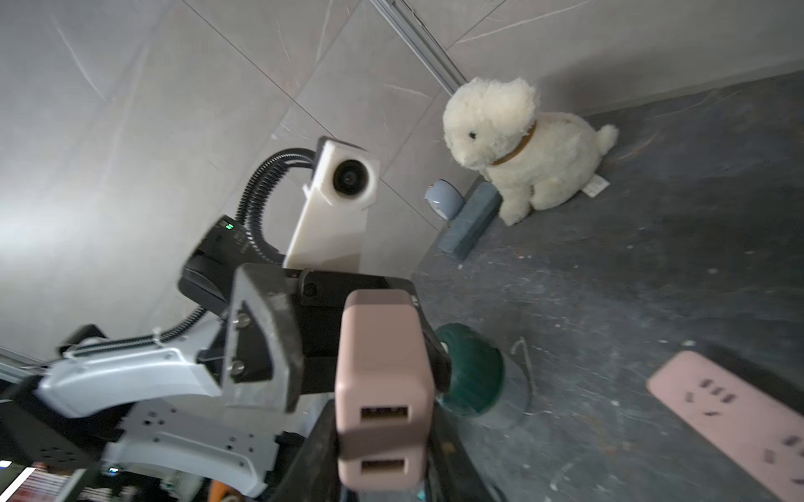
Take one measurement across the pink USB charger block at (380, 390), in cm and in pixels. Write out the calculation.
Real size ≈ 2.5 cm
Edge pixels: (334, 390), (436, 390)
Size in pixels = 436 - 334 = 102 px
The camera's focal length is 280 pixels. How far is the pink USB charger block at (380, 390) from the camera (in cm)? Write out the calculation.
Distance from the camera = focal length * real size / size in pixels = 280 * 2.5 / 102 = 6.9 cm
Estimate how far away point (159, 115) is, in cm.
53.7
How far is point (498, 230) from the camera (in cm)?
52.2
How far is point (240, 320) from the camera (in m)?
0.124
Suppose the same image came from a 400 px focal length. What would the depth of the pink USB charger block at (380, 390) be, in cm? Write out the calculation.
Distance from the camera = focal length * real size / size in pixels = 400 * 2.5 / 102 = 9.8 cm
